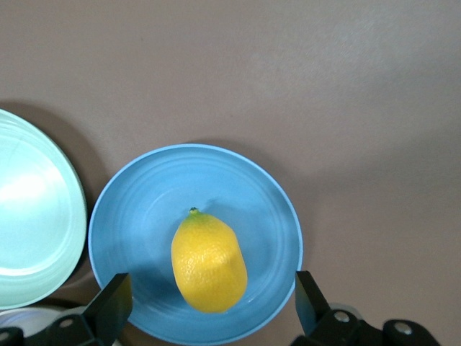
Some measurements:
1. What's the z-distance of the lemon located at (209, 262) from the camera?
I'd estimate 219mm.
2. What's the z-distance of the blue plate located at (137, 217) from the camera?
I'd estimate 269mm.
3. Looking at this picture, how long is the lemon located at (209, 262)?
Approximately 89mm.
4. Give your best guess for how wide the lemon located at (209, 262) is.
Just about 58mm.
